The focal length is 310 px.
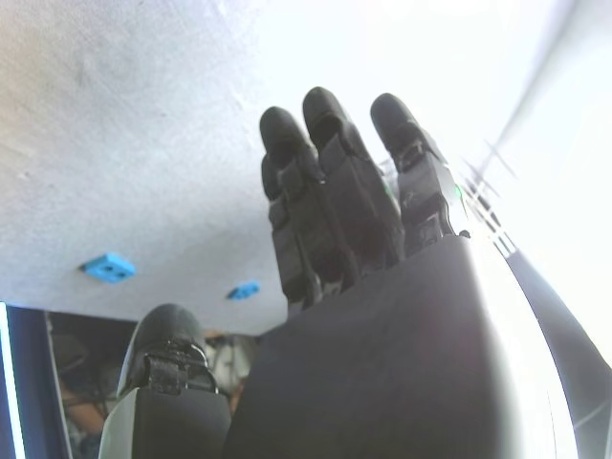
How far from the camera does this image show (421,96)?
32.1 centimetres

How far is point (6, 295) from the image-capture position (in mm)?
269

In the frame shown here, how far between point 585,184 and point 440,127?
0.233 meters

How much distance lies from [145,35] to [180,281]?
12.28 inches

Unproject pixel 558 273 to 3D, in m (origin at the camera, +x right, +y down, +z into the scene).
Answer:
(0.416, 0.052, 0.562)

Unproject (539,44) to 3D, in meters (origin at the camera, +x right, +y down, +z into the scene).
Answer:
(0.242, -0.228, 0.352)

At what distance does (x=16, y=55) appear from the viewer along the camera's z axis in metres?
0.137

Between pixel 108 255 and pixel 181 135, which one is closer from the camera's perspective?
pixel 181 135

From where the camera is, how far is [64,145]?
185mm

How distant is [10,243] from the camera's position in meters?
0.226

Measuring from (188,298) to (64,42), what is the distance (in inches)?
14.87

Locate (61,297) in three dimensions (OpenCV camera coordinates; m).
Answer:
(-0.268, 0.054, 0.313)

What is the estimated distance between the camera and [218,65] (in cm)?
19.0

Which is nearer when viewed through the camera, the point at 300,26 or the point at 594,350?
the point at 300,26

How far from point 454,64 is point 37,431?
699mm

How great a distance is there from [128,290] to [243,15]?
1.055ft

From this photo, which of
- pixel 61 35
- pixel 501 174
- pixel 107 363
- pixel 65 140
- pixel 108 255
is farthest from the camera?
pixel 107 363

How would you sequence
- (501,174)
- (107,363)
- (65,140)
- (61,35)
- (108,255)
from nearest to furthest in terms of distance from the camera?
(61,35) < (65,140) < (108,255) < (501,174) < (107,363)

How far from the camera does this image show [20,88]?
0.149 m

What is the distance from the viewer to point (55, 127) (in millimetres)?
174

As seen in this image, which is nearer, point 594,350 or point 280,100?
point 280,100

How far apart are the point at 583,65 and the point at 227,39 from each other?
1.312ft

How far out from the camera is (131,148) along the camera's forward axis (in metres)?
0.210
